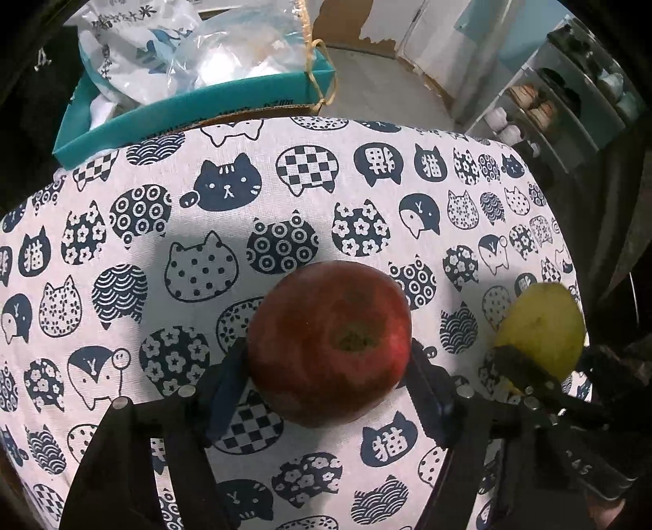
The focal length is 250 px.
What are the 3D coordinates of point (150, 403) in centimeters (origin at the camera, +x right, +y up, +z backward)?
(-6.1, -4.5, -6.4)

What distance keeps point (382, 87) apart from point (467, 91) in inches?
17.03

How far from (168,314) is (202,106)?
21.9cm

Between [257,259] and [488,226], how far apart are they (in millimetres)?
203

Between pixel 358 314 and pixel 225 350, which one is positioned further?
pixel 225 350

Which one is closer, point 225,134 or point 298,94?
point 225,134

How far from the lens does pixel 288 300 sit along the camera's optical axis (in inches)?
3.36

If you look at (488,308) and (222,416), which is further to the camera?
(488,308)

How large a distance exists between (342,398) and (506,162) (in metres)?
0.313

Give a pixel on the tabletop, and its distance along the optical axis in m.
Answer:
(245, 196), 0.135 m

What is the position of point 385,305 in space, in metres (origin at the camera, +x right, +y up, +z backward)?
(0.021, -0.011, -0.084)

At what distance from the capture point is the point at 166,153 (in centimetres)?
11.6

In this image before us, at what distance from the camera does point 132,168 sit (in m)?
0.108

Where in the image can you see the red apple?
(329,343)

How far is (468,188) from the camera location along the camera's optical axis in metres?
0.193

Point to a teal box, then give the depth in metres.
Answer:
[196, 110], 0.196 metres

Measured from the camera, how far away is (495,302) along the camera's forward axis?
175 millimetres

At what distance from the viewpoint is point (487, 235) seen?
0.627 feet

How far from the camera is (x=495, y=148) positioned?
21.7 cm

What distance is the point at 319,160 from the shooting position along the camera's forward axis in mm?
149
